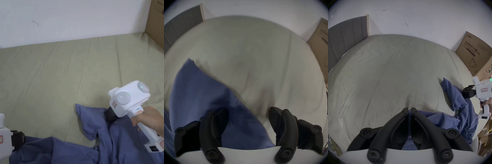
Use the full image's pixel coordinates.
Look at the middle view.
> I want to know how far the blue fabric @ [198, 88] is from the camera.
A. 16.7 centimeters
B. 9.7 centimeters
B. 9.7 centimeters
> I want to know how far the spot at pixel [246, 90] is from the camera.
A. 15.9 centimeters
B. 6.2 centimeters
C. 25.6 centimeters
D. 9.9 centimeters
D. 9.9 centimeters
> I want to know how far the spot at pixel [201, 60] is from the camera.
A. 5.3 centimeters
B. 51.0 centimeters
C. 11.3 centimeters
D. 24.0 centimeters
C. 11.3 centimeters
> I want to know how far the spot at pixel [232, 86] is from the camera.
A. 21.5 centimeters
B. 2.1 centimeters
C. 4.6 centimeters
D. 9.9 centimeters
D. 9.9 centimeters
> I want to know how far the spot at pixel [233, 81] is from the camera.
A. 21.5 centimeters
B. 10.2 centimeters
B. 10.2 centimeters
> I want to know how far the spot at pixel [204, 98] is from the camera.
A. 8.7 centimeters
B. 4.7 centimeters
A. 8.7 centimeters
